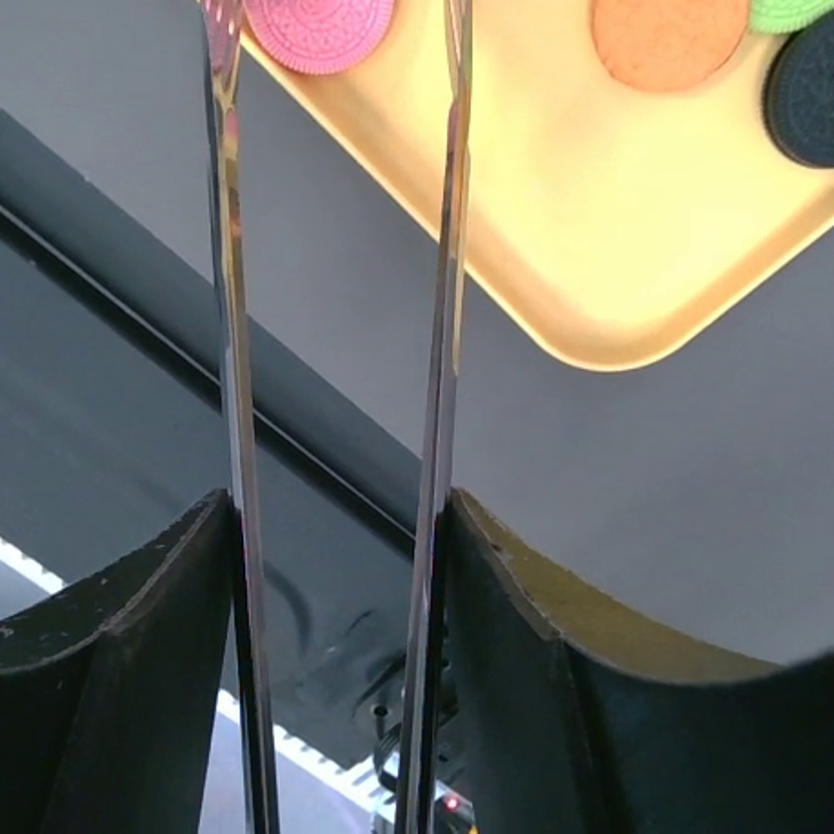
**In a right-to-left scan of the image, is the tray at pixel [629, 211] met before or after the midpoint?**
Before

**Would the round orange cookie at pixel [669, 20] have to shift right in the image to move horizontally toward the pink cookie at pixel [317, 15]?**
No

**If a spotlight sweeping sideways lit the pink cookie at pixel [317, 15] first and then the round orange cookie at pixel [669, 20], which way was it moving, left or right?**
Right

